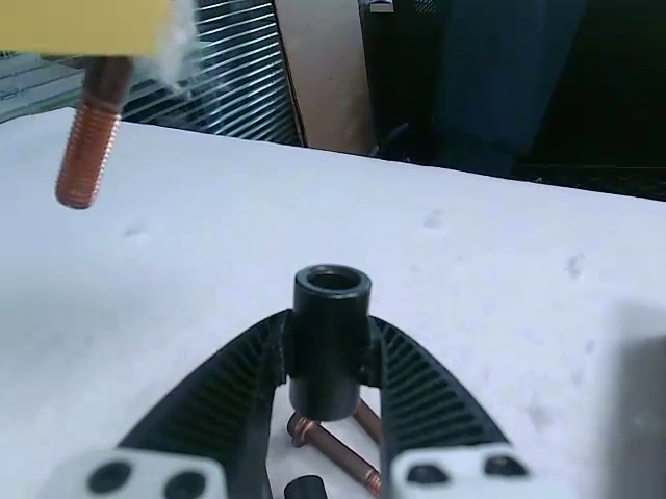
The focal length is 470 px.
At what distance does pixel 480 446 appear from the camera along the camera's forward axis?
8.2cm

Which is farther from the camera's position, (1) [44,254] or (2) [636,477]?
(1) [44,254]

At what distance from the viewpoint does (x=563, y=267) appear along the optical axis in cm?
30.6

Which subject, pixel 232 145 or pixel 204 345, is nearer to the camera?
pixel 204 345

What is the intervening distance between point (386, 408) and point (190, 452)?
38 mm

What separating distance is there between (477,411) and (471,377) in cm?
16.1

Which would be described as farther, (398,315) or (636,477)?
(398,315)

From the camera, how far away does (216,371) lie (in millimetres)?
103

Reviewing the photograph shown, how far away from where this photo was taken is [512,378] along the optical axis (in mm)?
239

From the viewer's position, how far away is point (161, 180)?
468 millimetres

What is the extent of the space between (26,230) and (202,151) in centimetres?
18.4

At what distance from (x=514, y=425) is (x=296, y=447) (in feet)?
0.33

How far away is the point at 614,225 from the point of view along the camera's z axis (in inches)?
13.17

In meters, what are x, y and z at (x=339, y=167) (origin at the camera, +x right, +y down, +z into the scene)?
(0.011, -0.073, 0.450)

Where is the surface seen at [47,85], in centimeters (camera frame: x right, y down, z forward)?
(-42.5, -24.0, 71.8)

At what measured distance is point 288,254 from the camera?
0.35 m

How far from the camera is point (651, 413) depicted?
0.21 m

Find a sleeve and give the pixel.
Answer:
[331,292]
